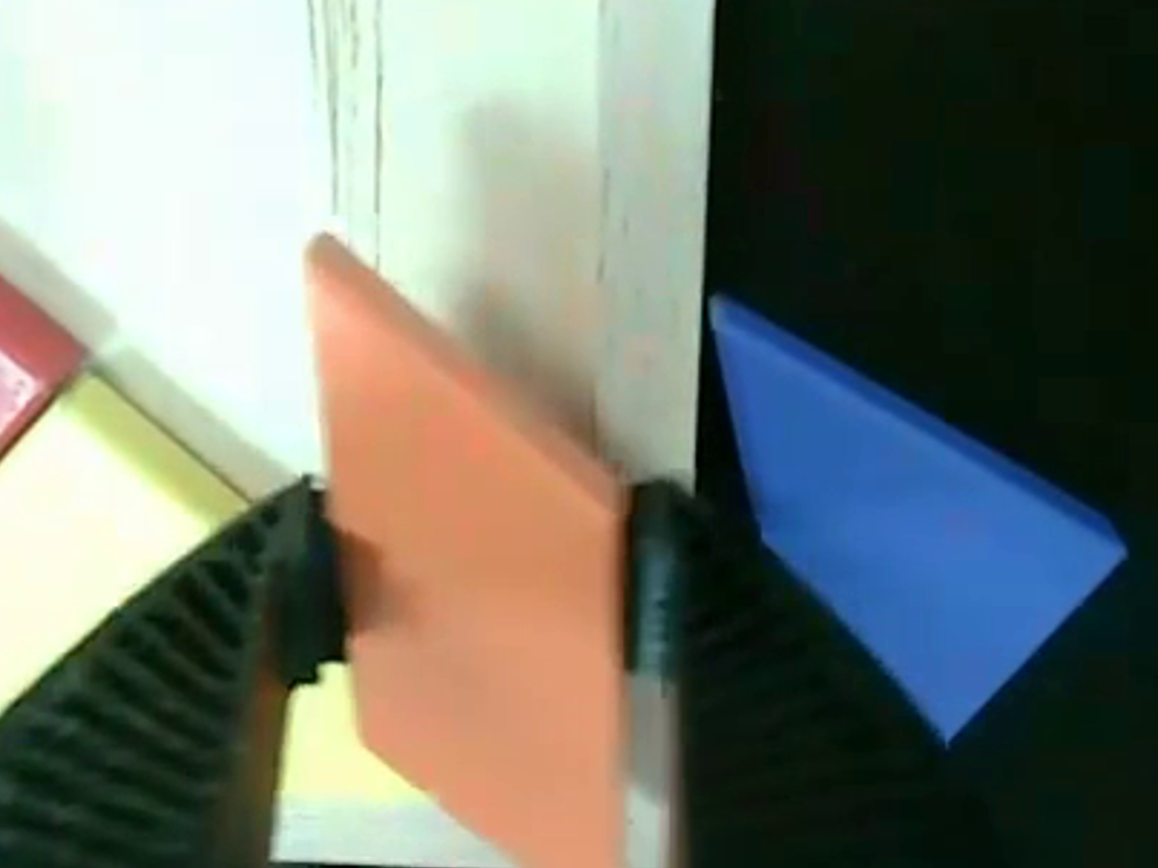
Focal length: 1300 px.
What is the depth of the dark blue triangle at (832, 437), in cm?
13.6
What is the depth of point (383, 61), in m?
0.12
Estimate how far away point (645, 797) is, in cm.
14.7
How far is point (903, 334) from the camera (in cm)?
12.9
